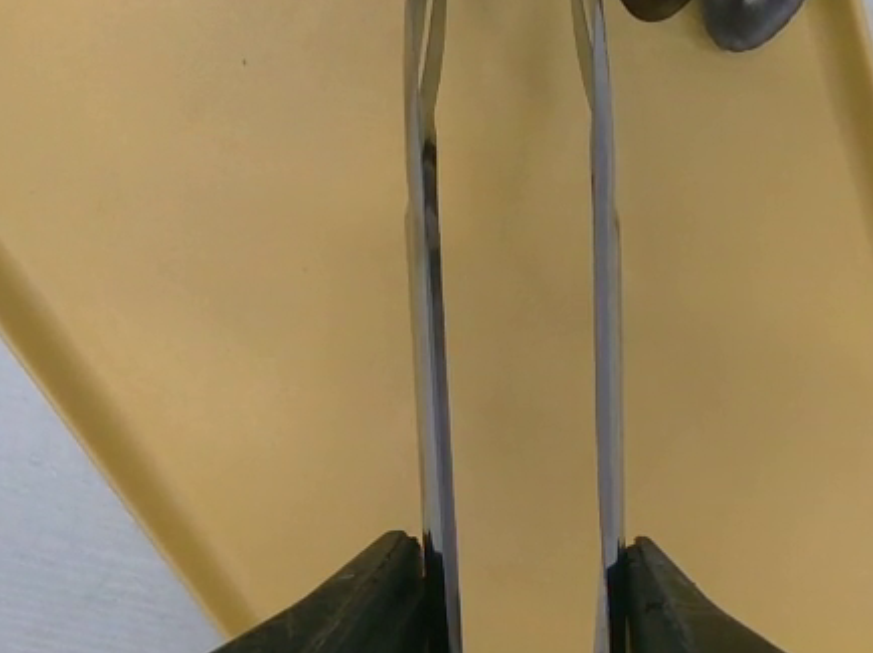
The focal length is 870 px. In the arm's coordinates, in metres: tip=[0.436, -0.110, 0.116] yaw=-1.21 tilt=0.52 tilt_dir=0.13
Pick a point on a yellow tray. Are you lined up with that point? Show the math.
Yellow tray: at (119, 113)
Spot straight below the gripper: (488, 377)
Gap right in the picture ≈ -0.088 m
Gap up in the picture ≈ 0.070 m
Picture right, in the arm's axes = (cos(yaw), sin(yaw)) = (cos(-1.21), sin(-1.21)) = (0.353, -0.936)
Picture up, in the arm's axes = (-sin(yaw), cos(yaw)) = (0.936, 0.353)
Move = gap right × picture right + gap up × picture up = -0.088 × (0.353, -0.936) + 0.070 × (0.936, 0.353) = (0.034, 0.107) m
Goal = tip + move = (0.436, -0.110) + (0.034, 0.107) = (0.470, -0.003) m
Length of the move = √(0.034² + 0.107²) = 0.112 m
Lined up (within 0.02 m)? 0.112 ≥ 0.02, so no
